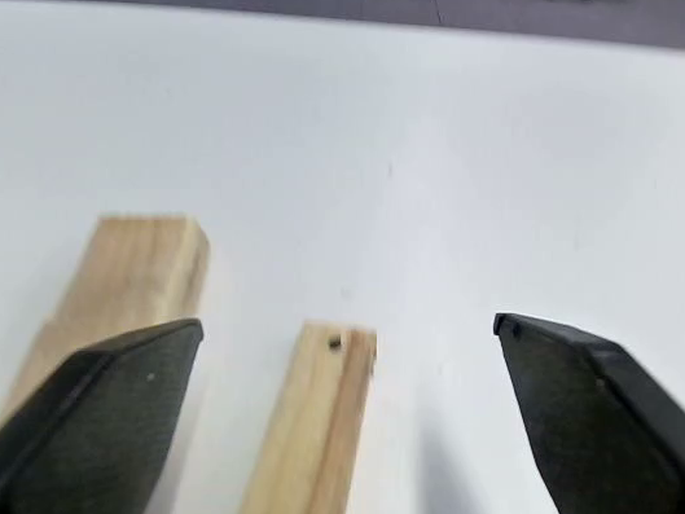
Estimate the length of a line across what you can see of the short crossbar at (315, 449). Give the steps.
Physical size ~ 2.6 cm
Opposite edges: (265, 439), (355, 457)
Size in pixels = sqrt((355 - 265)**2 + (457 - 439)**2) = 92 px
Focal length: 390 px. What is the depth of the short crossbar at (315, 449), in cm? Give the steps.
Depth = focal length * physical size / size in pixels = 390 * 2.6 / 92 = 11.0 cm
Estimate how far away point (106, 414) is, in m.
0.064
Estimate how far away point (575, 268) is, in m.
0.177
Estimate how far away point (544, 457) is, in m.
0.081
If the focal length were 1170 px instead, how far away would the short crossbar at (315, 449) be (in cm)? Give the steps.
Depth = focal length * physical size / size in pixels = 1170 * 2.6 / 92 = 33.1 cm
